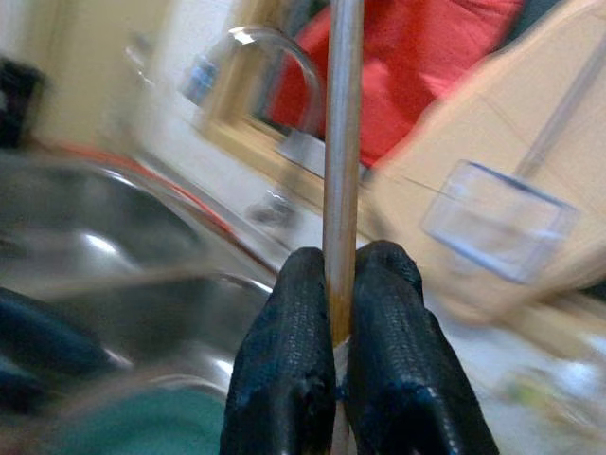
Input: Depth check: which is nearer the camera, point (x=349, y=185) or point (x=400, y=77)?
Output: Point (x=349, y=185) is in front.
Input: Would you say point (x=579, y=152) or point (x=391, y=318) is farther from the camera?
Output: Point (x=579, y=152), by depth.
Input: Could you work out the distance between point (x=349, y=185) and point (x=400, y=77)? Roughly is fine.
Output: About 57 cm.
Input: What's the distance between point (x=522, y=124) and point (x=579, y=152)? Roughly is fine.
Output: Around 7 cm.
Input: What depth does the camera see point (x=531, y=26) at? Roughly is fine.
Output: Looks like 51 cm.
